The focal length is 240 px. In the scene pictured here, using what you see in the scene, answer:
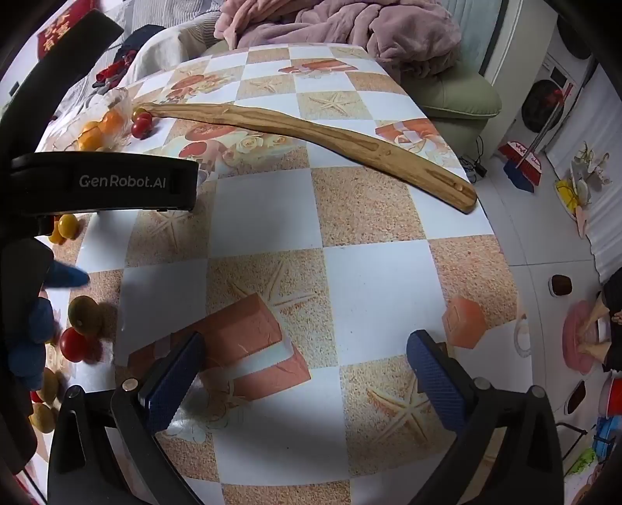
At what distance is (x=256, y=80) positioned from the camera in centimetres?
22.5

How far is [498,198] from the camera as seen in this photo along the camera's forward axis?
0.898 m

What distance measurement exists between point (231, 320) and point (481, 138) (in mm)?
1429

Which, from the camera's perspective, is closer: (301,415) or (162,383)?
(162,383)

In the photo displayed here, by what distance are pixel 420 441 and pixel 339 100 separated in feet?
0.920

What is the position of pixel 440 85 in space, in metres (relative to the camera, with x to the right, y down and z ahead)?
(0.371, -0.494, 0.438)

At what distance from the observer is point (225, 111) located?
181 mm

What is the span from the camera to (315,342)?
112mm

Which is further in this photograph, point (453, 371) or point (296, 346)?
point (296, 346)

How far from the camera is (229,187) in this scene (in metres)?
0.152

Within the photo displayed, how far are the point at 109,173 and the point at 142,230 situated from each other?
9.0 cm

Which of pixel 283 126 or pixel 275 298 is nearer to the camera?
pixel 275 298

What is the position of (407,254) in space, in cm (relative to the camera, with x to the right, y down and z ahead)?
(6.0, -0.6, 13.0)

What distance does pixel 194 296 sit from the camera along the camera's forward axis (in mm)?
121

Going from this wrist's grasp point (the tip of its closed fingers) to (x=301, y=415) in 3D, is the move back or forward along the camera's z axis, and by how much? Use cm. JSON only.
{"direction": "back", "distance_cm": 3.2}

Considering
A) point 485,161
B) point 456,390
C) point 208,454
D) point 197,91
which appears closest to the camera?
point 456,390

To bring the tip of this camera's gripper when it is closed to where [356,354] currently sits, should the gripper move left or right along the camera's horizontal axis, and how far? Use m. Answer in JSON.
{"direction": "right", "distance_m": 0.024}

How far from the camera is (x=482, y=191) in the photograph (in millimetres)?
913

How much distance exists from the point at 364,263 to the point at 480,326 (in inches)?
3.22

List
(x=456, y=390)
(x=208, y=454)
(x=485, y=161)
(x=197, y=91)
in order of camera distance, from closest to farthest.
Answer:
(x=456, y=390)
(x=208, y=454)
(x=197, y=91)
(x=485, y=161)

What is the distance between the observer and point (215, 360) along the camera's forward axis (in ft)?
0.354

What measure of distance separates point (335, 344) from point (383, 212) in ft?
0.281

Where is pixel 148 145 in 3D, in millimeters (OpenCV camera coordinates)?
(-159, -121, 181)

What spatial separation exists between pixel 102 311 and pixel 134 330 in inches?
1.41

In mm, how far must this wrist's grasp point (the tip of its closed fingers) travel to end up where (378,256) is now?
57

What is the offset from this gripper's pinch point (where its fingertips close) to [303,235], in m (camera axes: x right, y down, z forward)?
(-0.002, -0.054, 0.007)

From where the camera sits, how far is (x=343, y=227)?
13.8 centimetres
